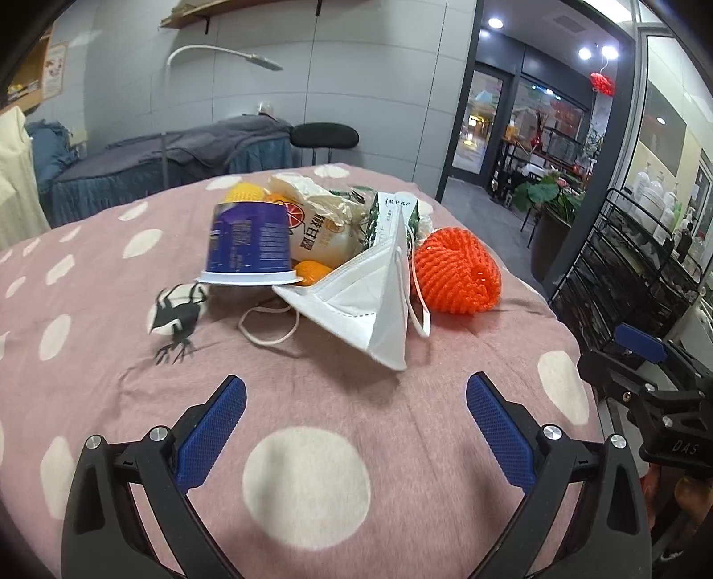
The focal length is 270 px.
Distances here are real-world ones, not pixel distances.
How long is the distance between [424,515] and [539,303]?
0.737 ft

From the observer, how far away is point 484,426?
3.45 inches

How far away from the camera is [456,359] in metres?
0.18

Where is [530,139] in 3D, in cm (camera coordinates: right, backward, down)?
(266.8, -306.5, -247.2)

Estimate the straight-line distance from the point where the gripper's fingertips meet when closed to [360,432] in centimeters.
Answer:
4.0

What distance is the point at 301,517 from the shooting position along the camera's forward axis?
0.10 meters

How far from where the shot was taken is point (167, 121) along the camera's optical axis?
1.18 m

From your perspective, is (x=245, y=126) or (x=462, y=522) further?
(x=245, y=126)

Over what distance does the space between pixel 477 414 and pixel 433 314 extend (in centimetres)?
13.3

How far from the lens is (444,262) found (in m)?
0.21

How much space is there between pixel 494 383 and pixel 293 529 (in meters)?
0.15

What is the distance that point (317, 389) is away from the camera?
16.2 cm

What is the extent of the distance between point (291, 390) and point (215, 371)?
0.06m

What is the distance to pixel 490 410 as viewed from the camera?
0.08 metres

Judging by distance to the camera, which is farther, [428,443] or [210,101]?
[210,101]

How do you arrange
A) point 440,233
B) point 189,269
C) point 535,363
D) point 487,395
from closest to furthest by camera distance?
point 487,395
point 535,363
point 440,233
point 189,269

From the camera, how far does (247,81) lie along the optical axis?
1025mm

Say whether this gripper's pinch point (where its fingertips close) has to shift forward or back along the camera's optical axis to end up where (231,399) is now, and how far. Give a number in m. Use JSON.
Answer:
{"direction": "back", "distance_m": 0.038}

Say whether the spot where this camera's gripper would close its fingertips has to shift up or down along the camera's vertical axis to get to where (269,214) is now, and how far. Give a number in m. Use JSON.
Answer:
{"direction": "up", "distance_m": 0.101}

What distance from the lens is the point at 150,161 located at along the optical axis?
65.5 cm

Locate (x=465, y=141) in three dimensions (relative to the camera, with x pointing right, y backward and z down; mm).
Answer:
(1687, -3540, -2473)

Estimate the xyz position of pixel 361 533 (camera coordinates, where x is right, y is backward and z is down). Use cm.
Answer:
(0.2, -9.6, 11.3)

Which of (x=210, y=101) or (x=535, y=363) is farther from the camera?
(x=210, y=101)

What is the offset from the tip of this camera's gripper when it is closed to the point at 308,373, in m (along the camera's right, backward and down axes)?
(-0.032, -0.041, 0.014)

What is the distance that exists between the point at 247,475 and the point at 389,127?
1.38m

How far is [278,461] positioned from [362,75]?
55.84 inches

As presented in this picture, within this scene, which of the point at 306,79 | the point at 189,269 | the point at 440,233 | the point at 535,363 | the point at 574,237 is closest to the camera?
the point at 535,363
